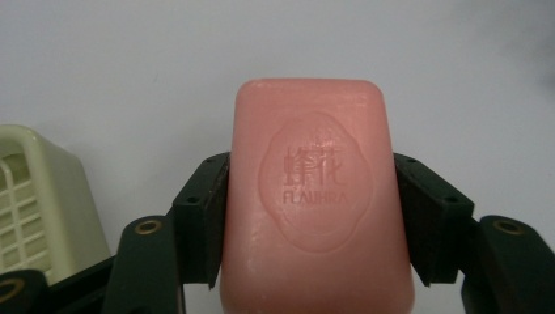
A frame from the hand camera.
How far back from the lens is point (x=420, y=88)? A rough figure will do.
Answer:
Along the camera's viewing axis, point (x=420, y=88) is 19 cm out.
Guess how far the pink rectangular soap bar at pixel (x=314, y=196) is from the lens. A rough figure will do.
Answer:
The pink rectangular soap bar at pixel (x=314, y=196) has a depth from the camera of 8 cm.
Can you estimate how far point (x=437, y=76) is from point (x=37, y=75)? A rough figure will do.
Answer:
As the crow flies, point (x=37, y=75) to point (x=437, y=76) is 28 cm.
